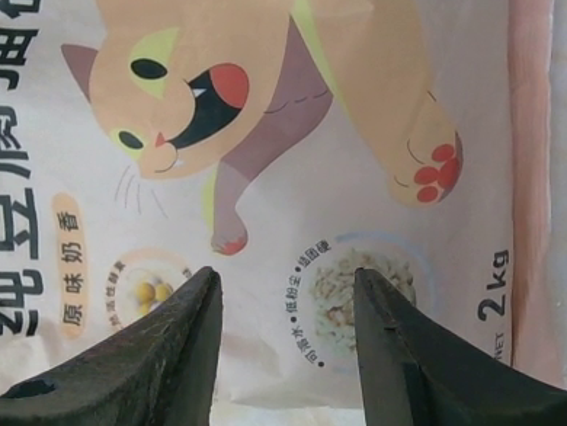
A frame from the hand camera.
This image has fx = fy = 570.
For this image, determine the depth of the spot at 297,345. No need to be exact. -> Roughly 20 centimeters.
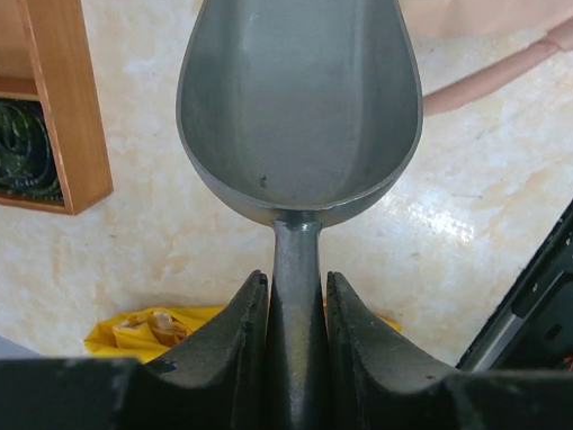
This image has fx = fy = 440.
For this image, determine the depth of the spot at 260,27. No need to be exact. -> Roughly 18 centimeters.
